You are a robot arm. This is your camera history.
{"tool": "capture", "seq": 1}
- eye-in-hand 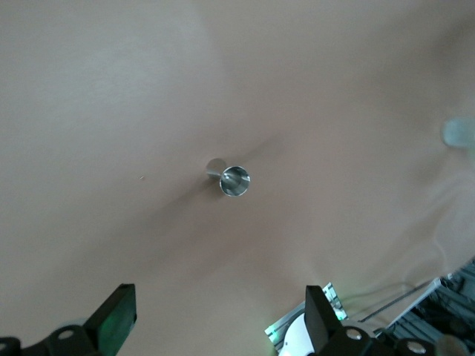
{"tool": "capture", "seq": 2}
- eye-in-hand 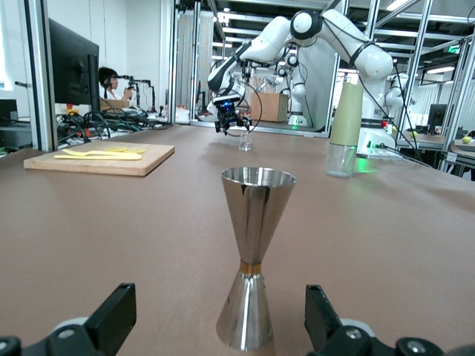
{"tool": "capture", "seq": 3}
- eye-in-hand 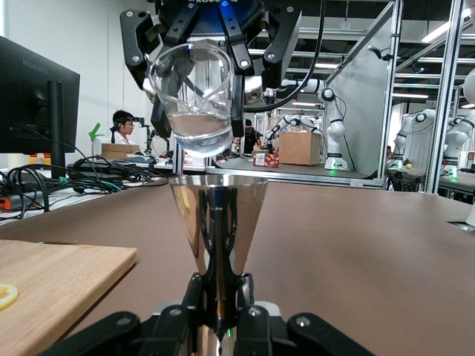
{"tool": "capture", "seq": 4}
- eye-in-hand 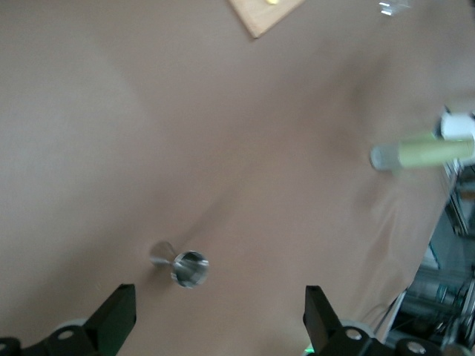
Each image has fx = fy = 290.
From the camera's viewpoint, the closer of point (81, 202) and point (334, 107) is point (81, 202).
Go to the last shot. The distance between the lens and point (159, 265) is 0.47 m.
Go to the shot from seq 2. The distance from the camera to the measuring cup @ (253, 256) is 0.19 m.
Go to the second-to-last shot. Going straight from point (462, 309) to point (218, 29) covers 0.38 m.
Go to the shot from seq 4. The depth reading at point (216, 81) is 0.53 m.
